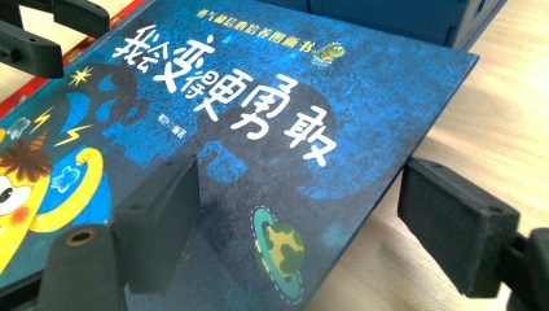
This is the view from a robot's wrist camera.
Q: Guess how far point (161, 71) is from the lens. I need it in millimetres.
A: 162 millimetres
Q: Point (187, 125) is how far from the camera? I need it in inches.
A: 4.9 inches
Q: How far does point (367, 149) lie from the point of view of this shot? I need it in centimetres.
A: 9.2 centimetres
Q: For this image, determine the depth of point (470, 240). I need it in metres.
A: 0.067 metres
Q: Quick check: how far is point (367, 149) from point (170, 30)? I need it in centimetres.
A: 15.4 centimetres
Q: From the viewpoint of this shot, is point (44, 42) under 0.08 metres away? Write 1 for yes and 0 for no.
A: 0
